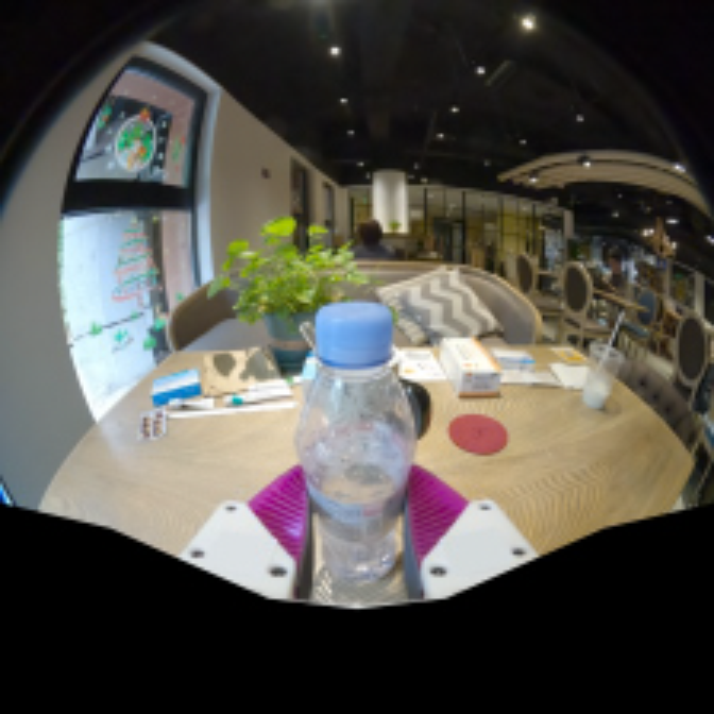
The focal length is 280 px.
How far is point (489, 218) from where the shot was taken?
5266 millimetres

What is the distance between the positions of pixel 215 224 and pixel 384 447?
200.9 centimetres

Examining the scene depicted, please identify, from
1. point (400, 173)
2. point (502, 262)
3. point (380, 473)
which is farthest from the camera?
point (502, 262)

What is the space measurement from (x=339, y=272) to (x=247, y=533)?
49.3cm

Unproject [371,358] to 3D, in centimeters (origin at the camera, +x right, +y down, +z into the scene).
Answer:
(0.4, 0.1, 9.1)

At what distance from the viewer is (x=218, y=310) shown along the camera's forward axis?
1475 millimetres

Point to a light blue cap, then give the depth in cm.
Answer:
(355,333), 8.7 cm

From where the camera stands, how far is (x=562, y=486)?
23.8cm

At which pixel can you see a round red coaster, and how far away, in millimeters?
(476, 431), 359 millimeters

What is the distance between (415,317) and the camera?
1308mm

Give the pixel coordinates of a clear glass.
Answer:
(597,380)

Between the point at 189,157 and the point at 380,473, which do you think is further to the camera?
the point at 189,157

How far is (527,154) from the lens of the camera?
10.027ft

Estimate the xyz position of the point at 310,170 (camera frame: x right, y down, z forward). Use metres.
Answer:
(-0.827, -3.186, 3.975)

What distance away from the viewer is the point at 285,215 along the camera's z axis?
3072 millimetres

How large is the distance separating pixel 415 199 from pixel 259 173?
434.8cm

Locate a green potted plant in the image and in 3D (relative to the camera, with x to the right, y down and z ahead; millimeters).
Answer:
(294, 282), at (-114, -131, 476)

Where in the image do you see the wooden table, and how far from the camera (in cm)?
[192,463], 29.3 cm

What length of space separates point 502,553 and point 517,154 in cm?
546.7

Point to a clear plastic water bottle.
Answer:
[355, 447]

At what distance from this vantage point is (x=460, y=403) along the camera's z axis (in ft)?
1.411

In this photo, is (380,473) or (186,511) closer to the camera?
(380,473)

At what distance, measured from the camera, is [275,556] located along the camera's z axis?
0.066 m
